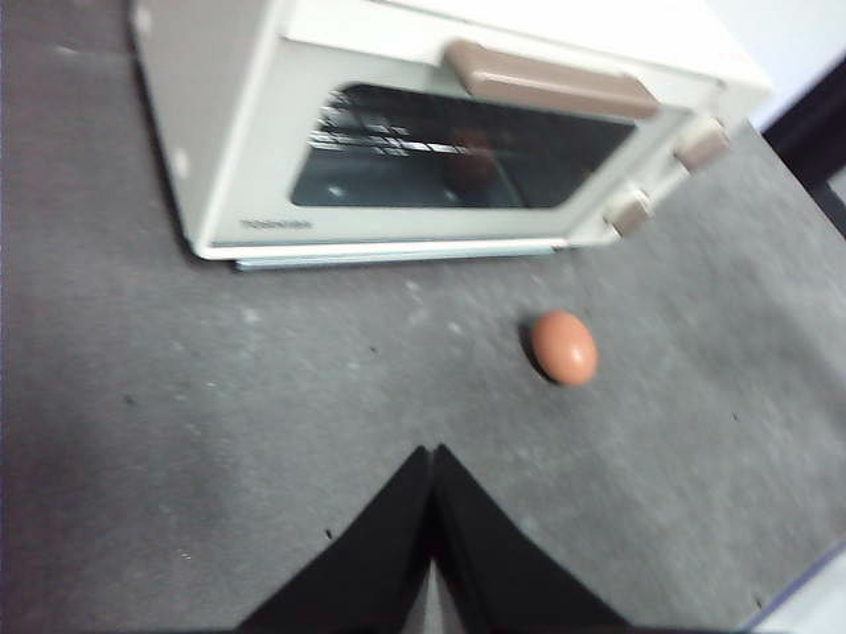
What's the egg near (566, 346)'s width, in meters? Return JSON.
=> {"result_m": 0.048}
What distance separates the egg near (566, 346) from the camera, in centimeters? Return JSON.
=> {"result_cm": 44.1}
